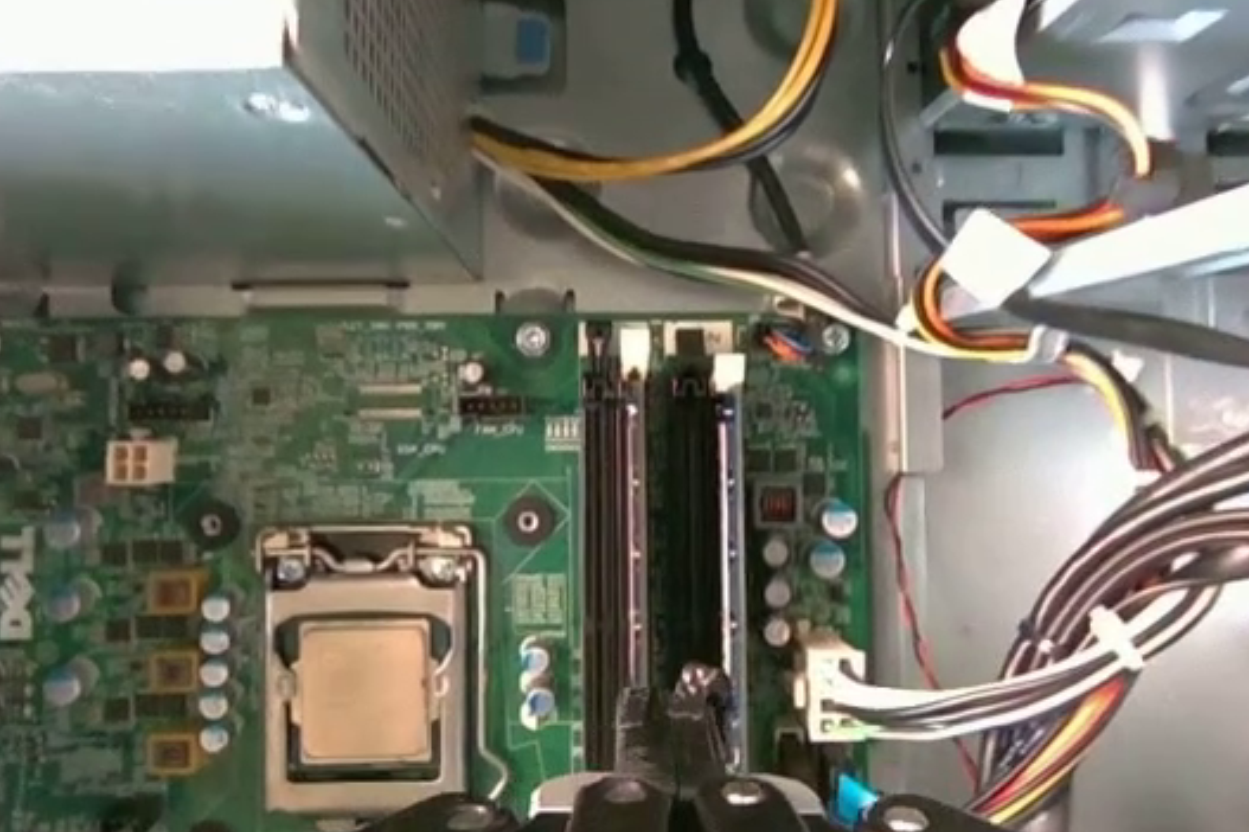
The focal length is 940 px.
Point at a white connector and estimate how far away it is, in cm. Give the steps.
Pixel: (830, 655)
Edge pixels: (826, 630), (833, 741)
Apparent span = √((833 − 826)² + (741 − 630)²) = 111 px
Physical span ≈ 2.4 cm
Distance from the camera = focal length × physical span / apparent span = 940 × 2.4 / 111 = 20.3 cm
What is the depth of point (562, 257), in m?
0.238
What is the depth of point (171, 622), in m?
0.219
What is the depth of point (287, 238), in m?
0.173
